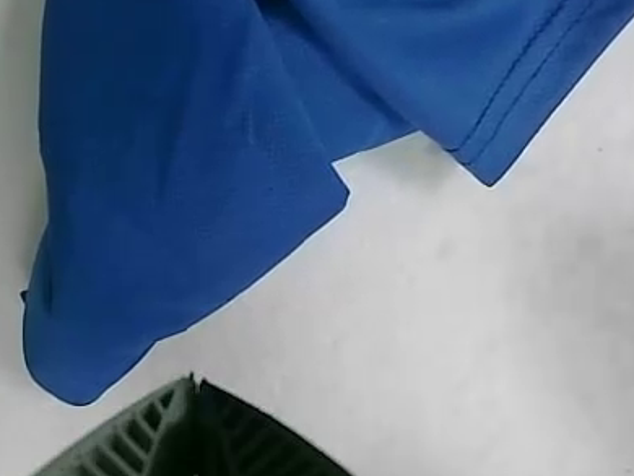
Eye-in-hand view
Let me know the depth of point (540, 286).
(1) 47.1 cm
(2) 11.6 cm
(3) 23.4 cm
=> 3
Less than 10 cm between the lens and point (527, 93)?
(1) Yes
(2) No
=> 2
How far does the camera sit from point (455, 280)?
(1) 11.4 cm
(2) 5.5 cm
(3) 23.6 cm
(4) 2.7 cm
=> 3
